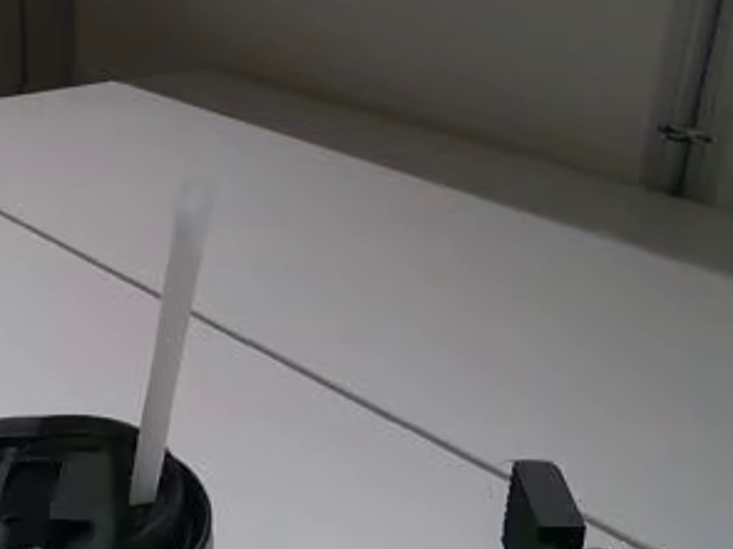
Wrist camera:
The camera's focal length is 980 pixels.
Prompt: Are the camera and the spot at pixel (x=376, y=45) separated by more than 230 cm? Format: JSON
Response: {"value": false}

